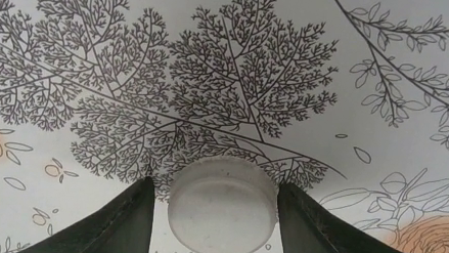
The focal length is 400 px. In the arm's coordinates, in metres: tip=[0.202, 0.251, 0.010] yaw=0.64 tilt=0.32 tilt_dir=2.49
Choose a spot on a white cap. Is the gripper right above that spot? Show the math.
White cap: at (223, 206)
Where the gripper would land: (215, 189)
Gap right in the picture ≈ 0.004 m
Gap up in the picture ≈ -0.001 m
Picture right, in the arm's axes = (cos(yaw), sin(yaw)) = (cos(0.64), sin(0.64)) = (0.802, 0.597)
Picture up, in the arm's axes = (-sin(yaw), cos(yaw)) = (-0.597, 0.802)
Move = gap right * picture right + gap up * picture up = 0.004 * (0.802, 0.597) + (-0.001) * (-0.597, 0.802) = (0.004, 0.002) m
Target = tip + move = (0.202, 0.251) + (0.004, 0.002) = (0.206, 0.253) m
Length of the move = sqrt(0.004^2 + 0.002^2) = 0.004 m
Lined up (within 0.02 m)? 0.004 < 0.02, so yes
